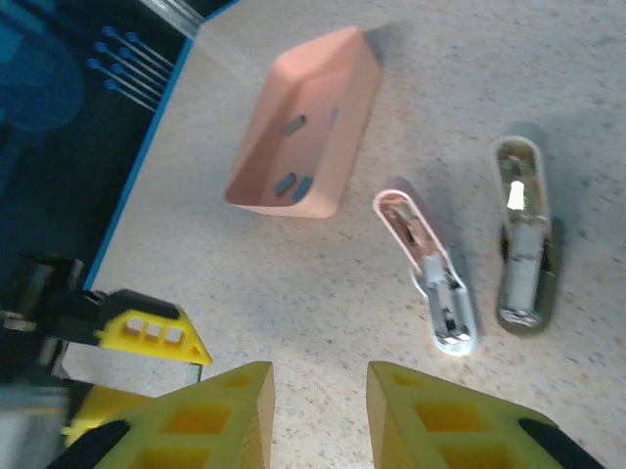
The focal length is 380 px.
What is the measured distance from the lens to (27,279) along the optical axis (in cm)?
16.7

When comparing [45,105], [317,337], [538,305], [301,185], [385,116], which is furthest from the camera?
[45,105]

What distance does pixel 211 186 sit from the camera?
0.511 metres

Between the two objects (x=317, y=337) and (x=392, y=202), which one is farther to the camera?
(x=317, y=337)

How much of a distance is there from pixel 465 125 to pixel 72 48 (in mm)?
742

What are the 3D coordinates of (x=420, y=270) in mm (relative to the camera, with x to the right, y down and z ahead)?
(68, 20, 245)

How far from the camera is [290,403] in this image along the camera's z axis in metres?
0.301

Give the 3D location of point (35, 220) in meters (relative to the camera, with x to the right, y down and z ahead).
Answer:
(-0.499, -0.033, 0.679)

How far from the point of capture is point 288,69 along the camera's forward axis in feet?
1.397

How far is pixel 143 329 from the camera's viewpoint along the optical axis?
0.620 ft

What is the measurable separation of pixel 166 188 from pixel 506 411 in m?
0.617

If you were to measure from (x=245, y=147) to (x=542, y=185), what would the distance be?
294mm

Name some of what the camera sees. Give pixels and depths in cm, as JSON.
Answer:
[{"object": "salmon-pink tray", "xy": [328, 93], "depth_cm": 40.5}, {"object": "stapler", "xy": [427, 269], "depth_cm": 23.9}]

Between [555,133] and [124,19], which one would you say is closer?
[555,133]

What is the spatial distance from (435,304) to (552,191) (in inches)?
3.82

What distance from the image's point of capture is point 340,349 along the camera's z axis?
0.287m

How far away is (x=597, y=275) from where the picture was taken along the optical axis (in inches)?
7.80

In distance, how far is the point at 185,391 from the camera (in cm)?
7.4
